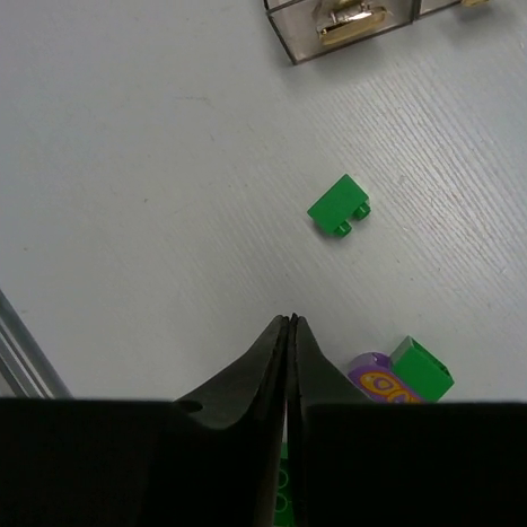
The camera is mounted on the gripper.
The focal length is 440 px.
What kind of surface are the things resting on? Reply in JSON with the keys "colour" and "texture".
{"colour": "light grey", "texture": "fine grain lines"}

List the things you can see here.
Green toy bricks, a purple piece with an orange-yellow pattern, a see-through case with gold-coloured parts, a metallic strip and a black gripper.

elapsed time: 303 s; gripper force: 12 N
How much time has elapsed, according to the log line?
303 s

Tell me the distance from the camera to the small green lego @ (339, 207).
25.2 cm.

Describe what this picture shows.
A dark gripper points down over a pale surface with green toy bricks, a purple piece with an orange-yellow design, and part of a clear case at the top edge.

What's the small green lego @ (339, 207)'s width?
2.1 cm.

